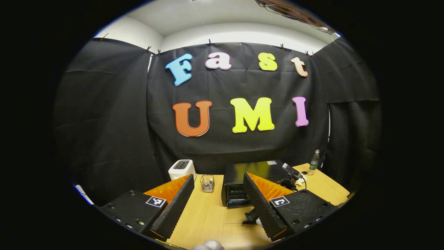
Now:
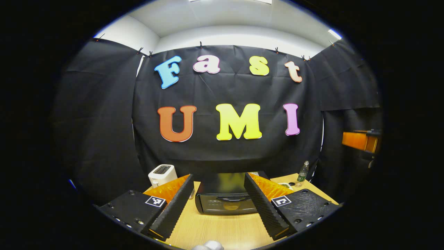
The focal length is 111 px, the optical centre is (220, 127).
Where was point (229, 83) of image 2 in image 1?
[241, 78]
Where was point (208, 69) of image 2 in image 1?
[220, 66]
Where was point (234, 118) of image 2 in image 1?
[248, 112]
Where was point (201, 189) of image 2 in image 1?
[225, 180]
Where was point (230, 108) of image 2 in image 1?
[244, 102]
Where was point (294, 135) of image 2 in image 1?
[304, 126]
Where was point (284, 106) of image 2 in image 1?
[293, 99]
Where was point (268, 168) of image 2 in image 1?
[282, 158]
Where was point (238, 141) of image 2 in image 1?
[253, 133]
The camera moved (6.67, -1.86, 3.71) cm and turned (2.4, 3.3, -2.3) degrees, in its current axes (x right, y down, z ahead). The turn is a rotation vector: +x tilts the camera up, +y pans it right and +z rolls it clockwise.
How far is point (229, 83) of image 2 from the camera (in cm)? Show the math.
Match in image 1: (241, 78)
Lens distortion: too large to triangulate
Estimated depth ≈ 74.1 cm
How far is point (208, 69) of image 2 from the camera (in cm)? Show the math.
Match in image 1: (220, 66)
Lens distortion: too large to triangulate
Estimated depth ≈ 74.3 cm
